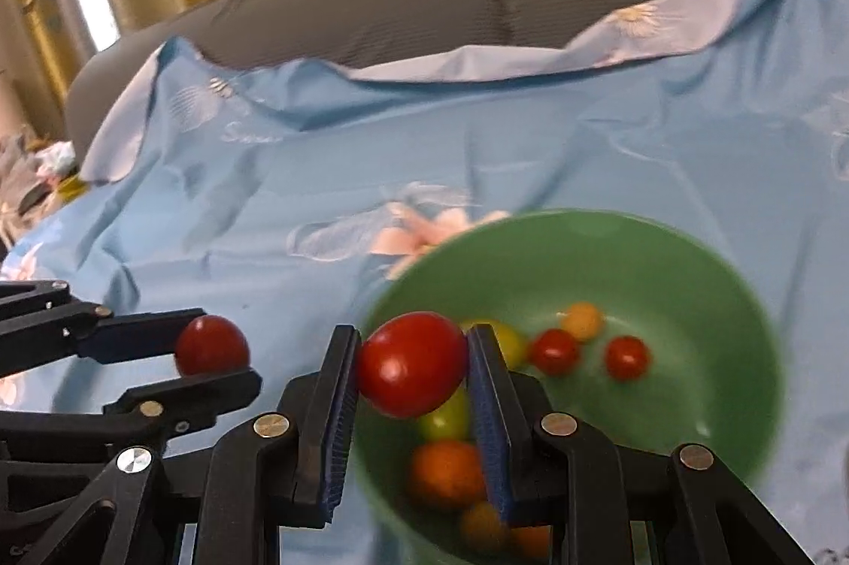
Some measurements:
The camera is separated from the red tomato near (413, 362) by 108 millimetres.
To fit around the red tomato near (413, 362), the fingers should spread 29 millimetres.
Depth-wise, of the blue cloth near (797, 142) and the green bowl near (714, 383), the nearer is the green bowl.
